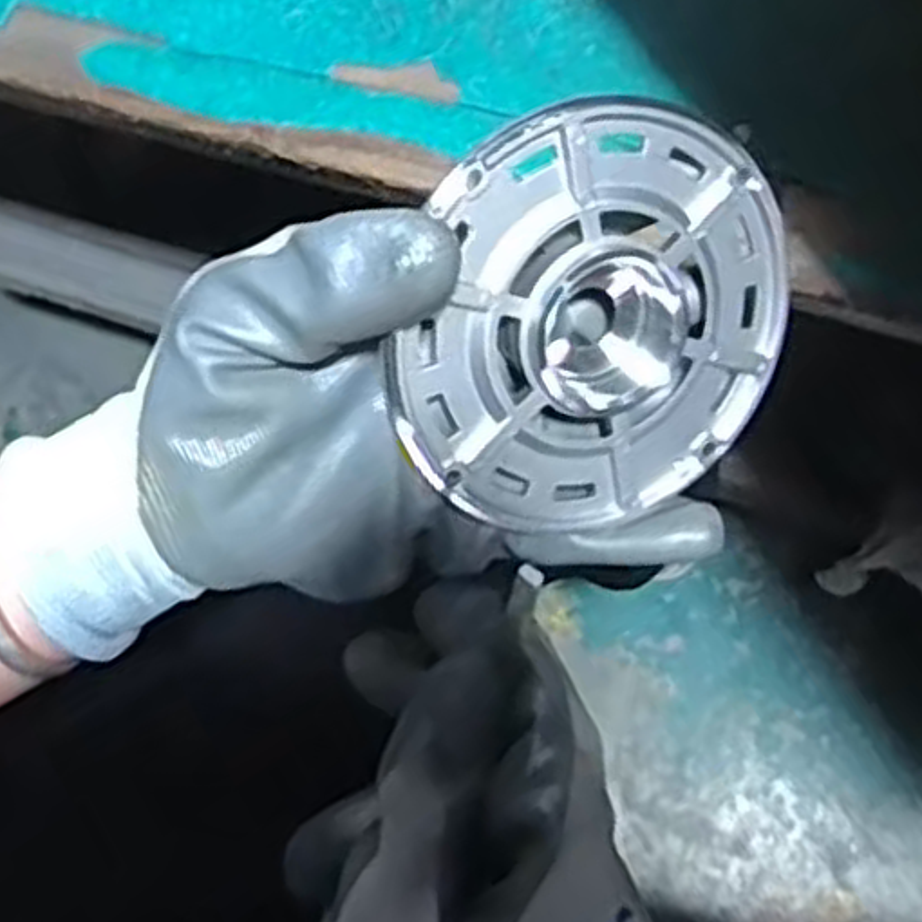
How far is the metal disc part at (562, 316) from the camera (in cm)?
31.2
